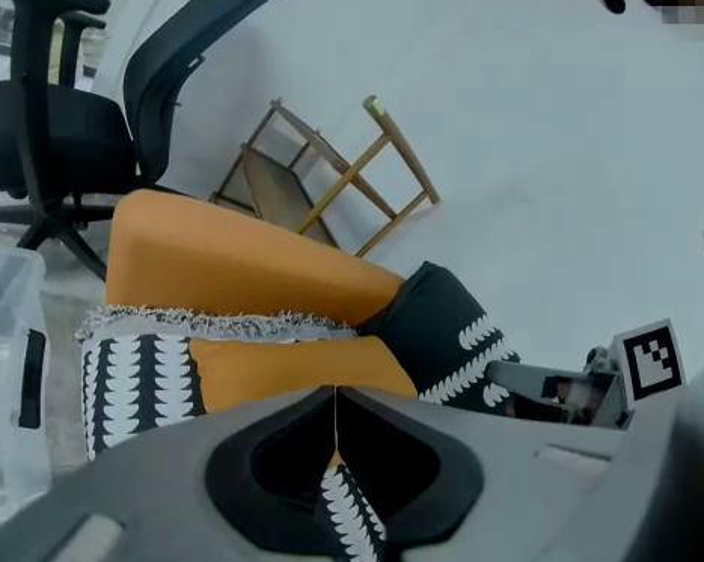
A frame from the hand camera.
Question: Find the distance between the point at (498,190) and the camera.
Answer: About 54.3 cm.

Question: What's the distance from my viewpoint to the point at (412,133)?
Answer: About 72.2 cm.

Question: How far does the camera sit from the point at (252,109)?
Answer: About 73.1 cm.

